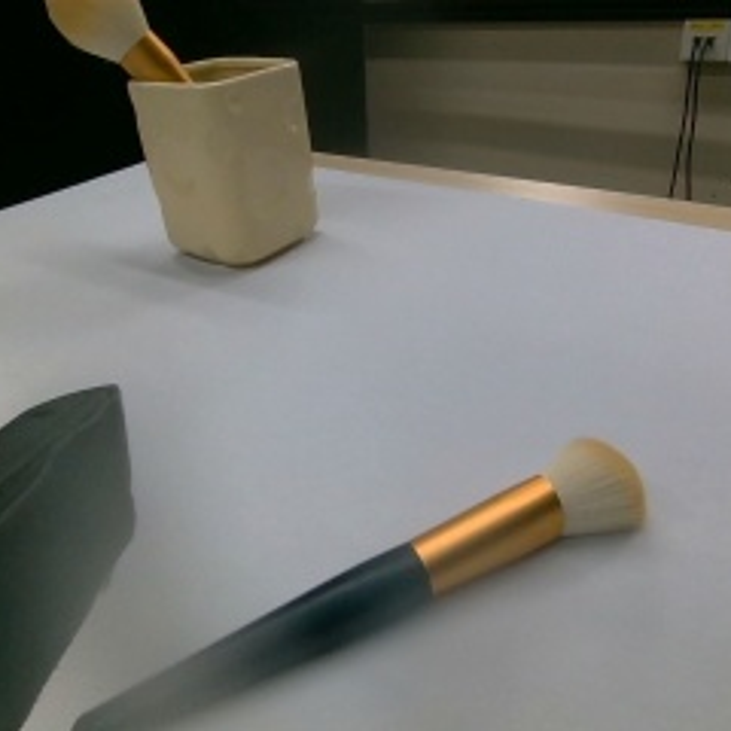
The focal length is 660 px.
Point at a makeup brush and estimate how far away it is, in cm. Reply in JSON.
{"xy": [577, 501], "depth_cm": 19.8}
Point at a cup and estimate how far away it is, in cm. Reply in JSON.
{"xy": [223, 123], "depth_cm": 35.8}
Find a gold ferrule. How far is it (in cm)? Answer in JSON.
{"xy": [510, 525], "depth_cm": 19.3}
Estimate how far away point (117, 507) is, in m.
0.085
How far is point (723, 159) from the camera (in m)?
1.364
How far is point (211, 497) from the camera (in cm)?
23.6
